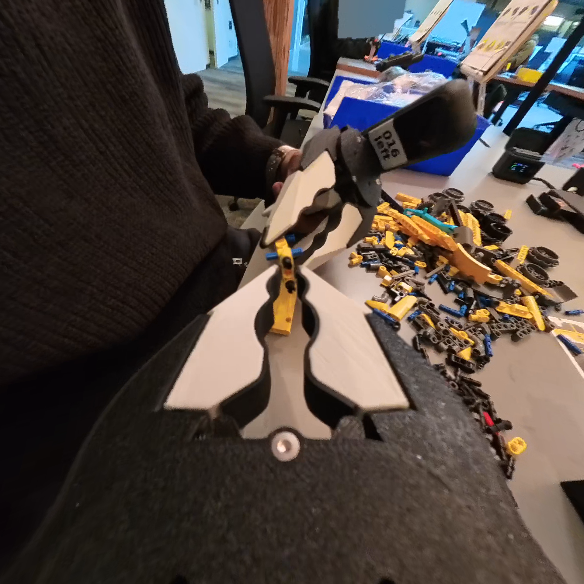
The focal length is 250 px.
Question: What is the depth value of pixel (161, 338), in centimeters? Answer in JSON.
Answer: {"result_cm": 21.9}

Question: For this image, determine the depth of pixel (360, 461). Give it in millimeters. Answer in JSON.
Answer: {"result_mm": 50}

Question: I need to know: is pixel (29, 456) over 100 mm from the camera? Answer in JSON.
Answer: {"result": true}

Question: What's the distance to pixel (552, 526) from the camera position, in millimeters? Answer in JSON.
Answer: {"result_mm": 156}

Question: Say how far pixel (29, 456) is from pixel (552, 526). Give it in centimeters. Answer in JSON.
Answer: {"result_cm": 35.2}

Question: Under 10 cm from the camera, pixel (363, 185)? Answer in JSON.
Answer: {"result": false}

